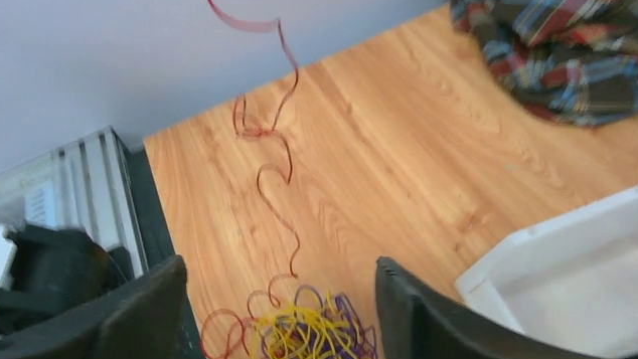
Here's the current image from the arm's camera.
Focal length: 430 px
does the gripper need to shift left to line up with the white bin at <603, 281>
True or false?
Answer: false
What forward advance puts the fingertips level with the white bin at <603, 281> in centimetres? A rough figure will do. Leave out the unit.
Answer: 11
